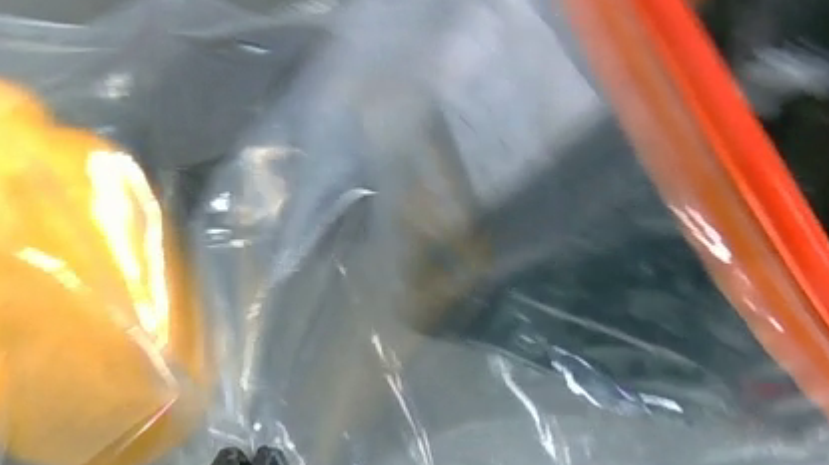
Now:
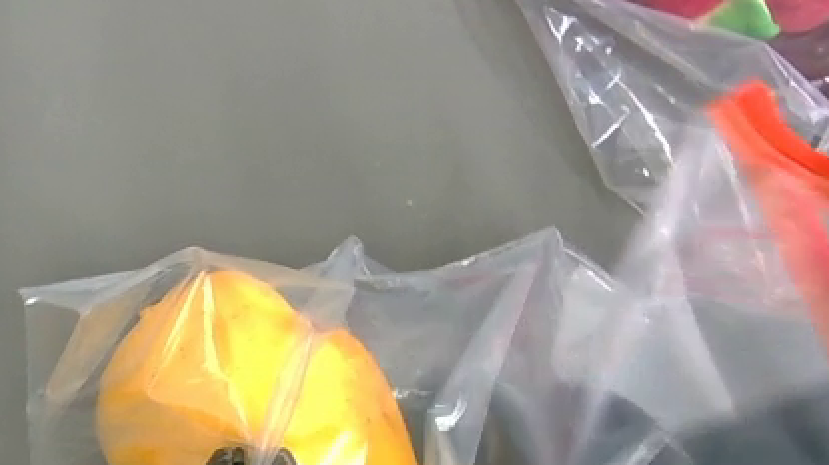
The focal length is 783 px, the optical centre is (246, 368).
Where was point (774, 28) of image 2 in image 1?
out of view
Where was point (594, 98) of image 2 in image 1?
out of view
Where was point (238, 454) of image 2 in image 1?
moved
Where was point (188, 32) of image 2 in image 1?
out of view
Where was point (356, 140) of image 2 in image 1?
out of view
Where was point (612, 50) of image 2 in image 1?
out of view
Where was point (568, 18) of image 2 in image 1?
out of view
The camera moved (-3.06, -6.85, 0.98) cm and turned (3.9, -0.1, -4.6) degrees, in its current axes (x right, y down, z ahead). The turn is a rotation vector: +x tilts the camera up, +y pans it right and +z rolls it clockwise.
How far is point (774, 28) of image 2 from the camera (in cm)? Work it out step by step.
Match in image 1: out of view, so can't triangulate
Estimated depth ≈ 24.6 cm
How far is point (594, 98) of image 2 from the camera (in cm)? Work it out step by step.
Match in image 1: out of view, so can't triangulate
Estimated depth ≈ 25.7 cm
